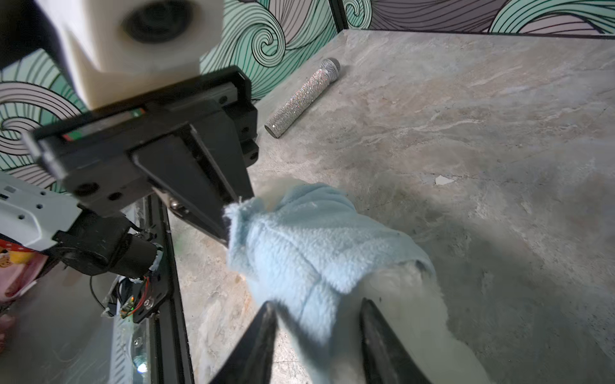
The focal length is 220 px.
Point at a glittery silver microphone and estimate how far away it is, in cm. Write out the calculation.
Pixel: (278, 123)
Edges: (270, 133), (337, 61)
Span in the image = √((337 − 270)² + (133 − 61)²) = 98 px
True span ≈ 22.7 cm
Depth = focal length × true span / span in the image = 220 × 22.7 / 98 = 51.0 cm
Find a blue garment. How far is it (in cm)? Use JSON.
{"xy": [304, 250], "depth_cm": 9.0}
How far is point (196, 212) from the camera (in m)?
0.103
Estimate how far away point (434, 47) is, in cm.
45.4
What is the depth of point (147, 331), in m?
0.337
